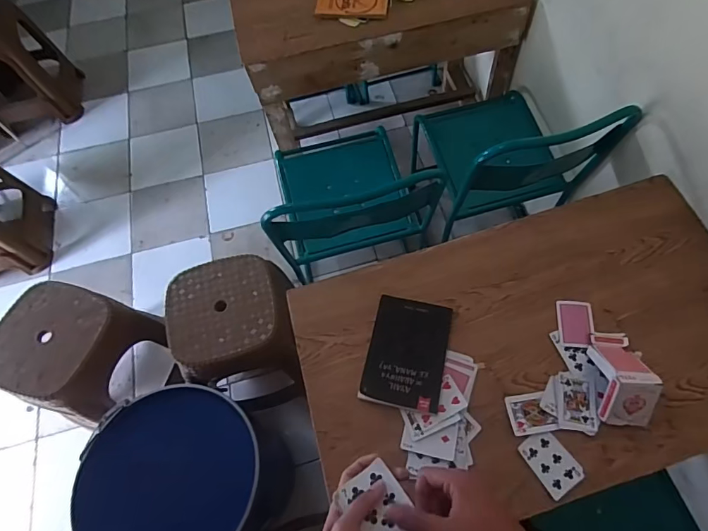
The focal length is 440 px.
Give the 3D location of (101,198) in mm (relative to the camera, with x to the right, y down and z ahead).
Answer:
(-1036, -276, 1895)

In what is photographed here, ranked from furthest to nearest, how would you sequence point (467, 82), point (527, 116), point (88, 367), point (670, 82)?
point (467, 82), point (527, 116), point (88, 367), point (670, 82)

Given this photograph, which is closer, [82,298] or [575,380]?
[575,380]

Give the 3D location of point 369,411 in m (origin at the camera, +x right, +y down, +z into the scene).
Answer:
(0.027, 0.241, 0.727)

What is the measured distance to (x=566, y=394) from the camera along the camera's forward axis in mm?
705

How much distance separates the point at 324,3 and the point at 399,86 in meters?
0.804

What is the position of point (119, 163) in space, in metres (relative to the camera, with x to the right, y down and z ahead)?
(-0.991, -0.435, 1.946)

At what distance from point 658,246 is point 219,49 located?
6.729 ft

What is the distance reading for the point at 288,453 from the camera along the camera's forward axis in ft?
4.146

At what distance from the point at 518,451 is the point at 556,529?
1.007 feet

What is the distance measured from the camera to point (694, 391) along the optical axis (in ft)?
2.234

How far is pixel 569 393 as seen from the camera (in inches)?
27.76

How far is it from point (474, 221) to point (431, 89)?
0.688m

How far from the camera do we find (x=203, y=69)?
2.082 m

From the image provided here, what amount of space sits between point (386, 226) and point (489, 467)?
64.5 cm

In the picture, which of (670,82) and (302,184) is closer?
(670,82)

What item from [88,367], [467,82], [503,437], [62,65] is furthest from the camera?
[62,65]

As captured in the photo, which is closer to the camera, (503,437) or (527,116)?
(503,437)

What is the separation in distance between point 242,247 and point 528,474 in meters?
1.265

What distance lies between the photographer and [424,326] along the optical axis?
30.33 inches

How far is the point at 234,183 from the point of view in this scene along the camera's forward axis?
5.913 feet

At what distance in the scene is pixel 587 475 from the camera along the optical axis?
65.1cm

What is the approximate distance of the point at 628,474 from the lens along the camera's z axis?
2.137ft
